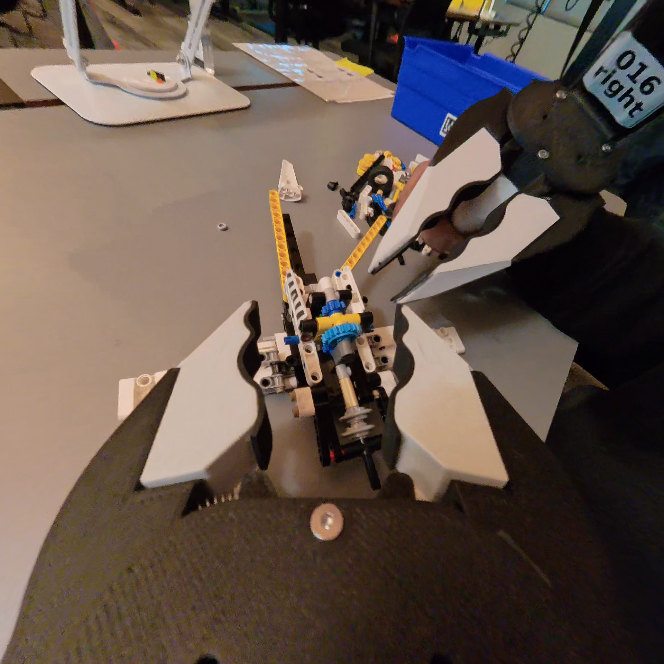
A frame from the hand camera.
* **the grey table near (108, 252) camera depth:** 21.5cm
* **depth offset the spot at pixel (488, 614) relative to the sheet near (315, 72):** -54.5cm
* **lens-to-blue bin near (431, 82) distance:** 44.2cm
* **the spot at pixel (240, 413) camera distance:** 7.5cm
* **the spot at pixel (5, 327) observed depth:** 16.8cm
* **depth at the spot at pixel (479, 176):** 15.1cm
